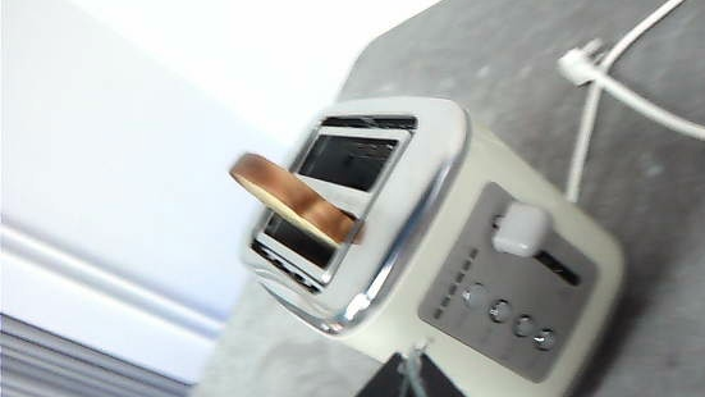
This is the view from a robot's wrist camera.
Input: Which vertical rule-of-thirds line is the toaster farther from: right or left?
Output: left
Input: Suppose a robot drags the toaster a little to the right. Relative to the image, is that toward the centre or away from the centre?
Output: away from the centre
